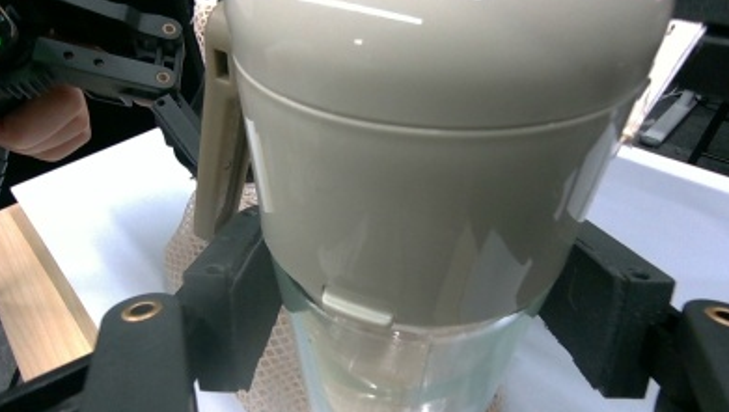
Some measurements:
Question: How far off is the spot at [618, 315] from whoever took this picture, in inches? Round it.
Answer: The spot at [618, 315] sits about 3 in away.

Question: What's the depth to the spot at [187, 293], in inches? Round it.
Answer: Looks like 3 in.

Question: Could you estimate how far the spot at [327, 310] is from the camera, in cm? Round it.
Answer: Its depth is about 7 cm.

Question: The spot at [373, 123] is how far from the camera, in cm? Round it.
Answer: I'd estimate 5 cm.

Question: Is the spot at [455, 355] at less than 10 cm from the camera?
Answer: yes

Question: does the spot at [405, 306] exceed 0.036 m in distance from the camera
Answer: yes

